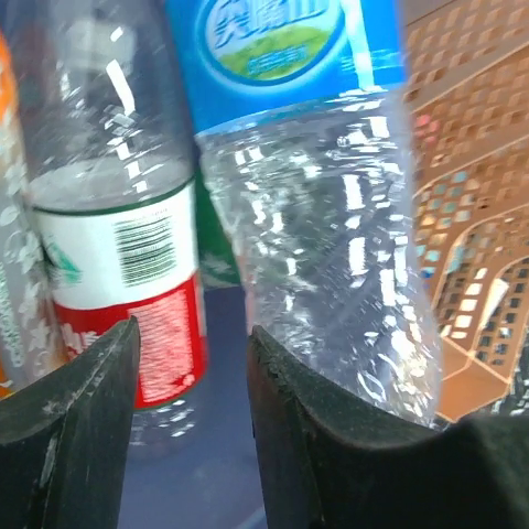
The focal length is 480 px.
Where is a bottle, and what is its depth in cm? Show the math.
Location: (291, 63)
Edge pixels: (222, 222), (411, 198)
Apparent size = sqrt((411 - 222)^2 + (222 - 198)^2) = 191 px
Real size: about 6.0 cm
Depth = focal length * real size / apparent size = 480 * 6.0 / 191 = 15.1 cm
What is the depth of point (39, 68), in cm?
14.9
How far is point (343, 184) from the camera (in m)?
0.147
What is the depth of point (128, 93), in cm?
14.7
